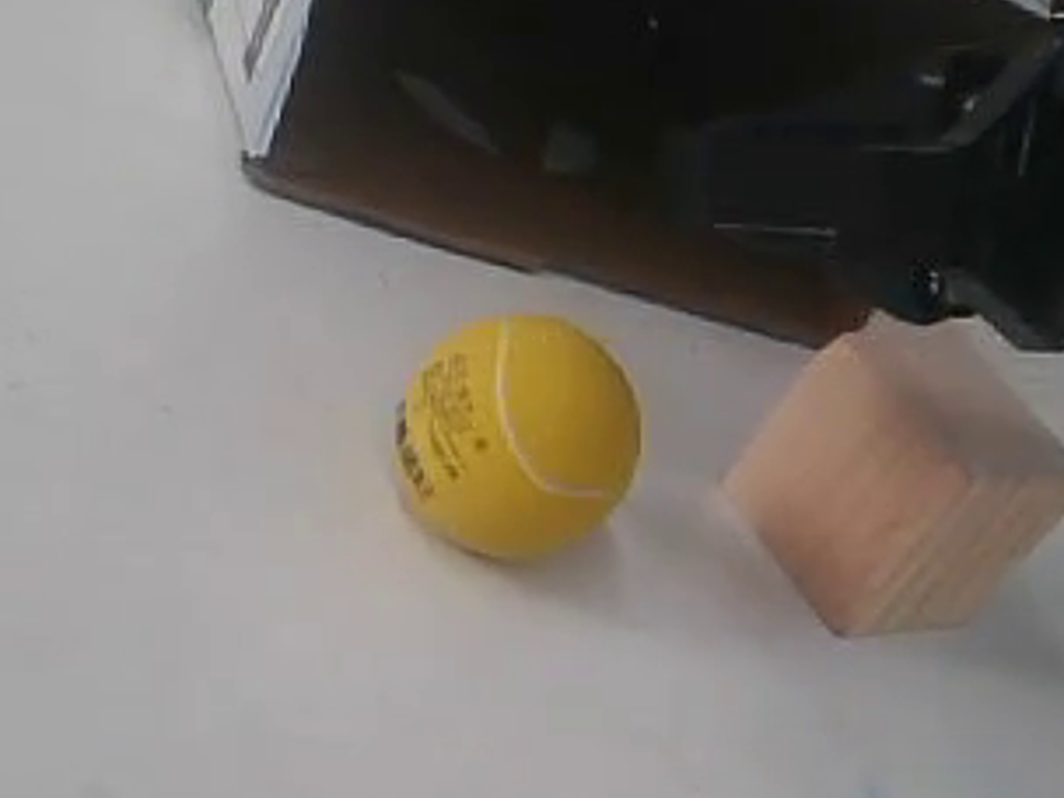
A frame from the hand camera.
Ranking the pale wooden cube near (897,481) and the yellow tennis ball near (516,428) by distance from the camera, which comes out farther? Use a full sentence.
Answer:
Of the pale wooden cube near (897,481) and the yellow tennis ball near (516,428), the more distant from the viewpoint is the pale wooden cube.
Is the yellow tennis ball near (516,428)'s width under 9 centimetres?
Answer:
Yes.
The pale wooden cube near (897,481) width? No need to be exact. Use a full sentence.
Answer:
The true width of the pale wooden cube near (897,481) is 8 centimetres.
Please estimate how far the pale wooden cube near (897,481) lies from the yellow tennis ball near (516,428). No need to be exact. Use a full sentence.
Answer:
The estimated distance from the yellow tennis ball near (516,428) to the pale wooden cube near (897,481) is 12 centimetres.
